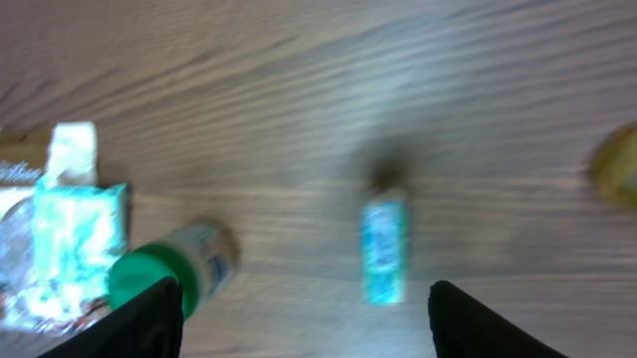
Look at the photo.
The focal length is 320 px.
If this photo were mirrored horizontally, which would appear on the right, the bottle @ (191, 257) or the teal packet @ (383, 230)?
the bottle
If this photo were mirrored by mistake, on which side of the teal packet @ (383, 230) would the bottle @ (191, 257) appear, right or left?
right
